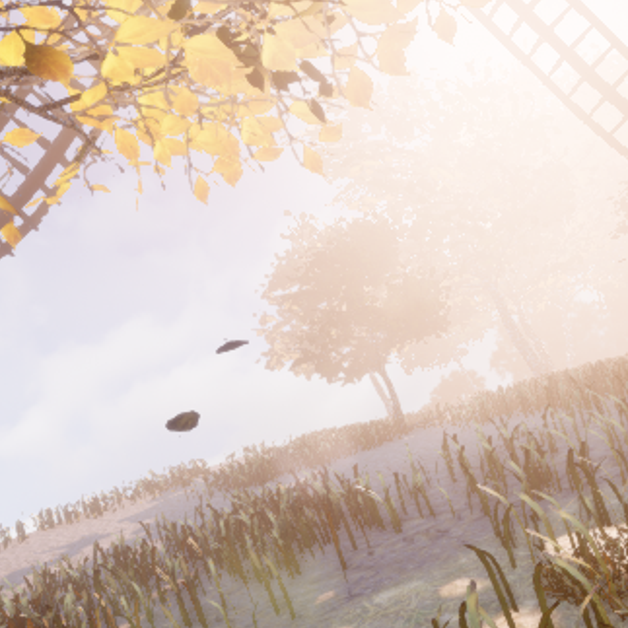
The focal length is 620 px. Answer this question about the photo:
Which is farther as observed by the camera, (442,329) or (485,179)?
(485,179)

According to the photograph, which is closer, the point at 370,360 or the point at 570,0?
the point at 570,0

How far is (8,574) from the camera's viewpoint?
72.4ft

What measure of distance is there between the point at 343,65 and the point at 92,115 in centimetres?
369

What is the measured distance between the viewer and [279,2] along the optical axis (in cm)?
489

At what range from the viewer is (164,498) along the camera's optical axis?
32643 millimetres

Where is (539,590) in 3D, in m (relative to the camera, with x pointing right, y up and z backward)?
(1.99, -2.43, -5.10)

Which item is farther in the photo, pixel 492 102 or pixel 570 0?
pixel 492 102

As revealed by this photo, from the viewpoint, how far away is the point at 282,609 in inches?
341

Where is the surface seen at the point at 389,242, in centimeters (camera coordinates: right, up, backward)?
(451, 392, -3540)

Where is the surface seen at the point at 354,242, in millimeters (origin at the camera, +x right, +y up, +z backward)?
(2590, 3995, -36335)

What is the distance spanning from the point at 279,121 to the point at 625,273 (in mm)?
58821

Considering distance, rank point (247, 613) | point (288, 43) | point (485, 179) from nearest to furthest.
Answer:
point (288, 43), point (247, 613), point (485, 179)

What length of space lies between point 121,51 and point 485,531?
7.56 m

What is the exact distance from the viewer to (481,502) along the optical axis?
9570 mm

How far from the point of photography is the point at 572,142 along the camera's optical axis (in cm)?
5944

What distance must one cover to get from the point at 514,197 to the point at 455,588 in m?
35.4

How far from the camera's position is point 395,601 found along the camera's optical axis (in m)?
7.39

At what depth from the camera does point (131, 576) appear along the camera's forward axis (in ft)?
40.5

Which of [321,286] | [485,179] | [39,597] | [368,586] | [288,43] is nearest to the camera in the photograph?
[288,43]

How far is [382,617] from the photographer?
7061 mm

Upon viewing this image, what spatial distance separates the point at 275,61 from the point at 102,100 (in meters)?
1.59

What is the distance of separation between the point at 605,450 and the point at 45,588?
13073 mm
